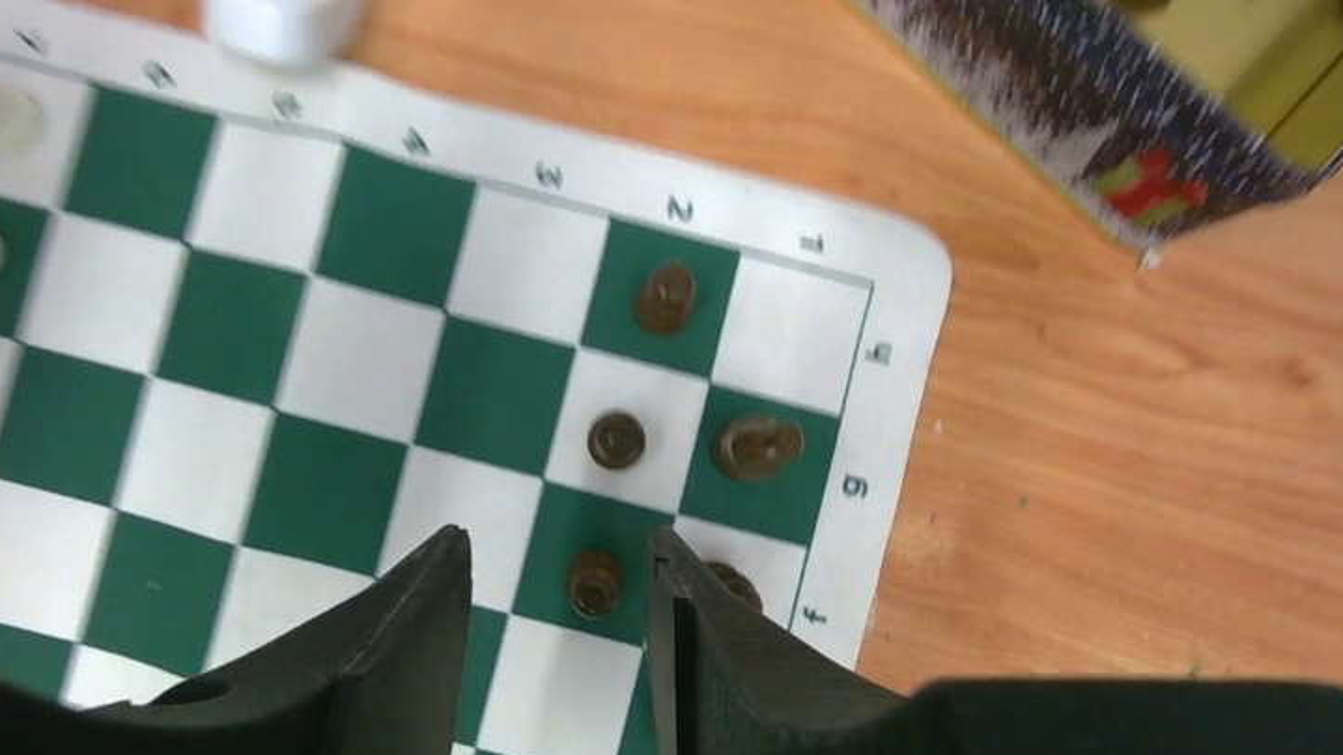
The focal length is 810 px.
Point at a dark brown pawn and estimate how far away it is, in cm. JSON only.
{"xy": [593, 570], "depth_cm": 20.9}
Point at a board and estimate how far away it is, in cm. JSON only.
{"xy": [290, 354], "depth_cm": 21.6}
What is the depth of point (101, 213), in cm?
21.7
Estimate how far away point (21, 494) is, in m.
0.21
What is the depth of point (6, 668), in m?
0.21
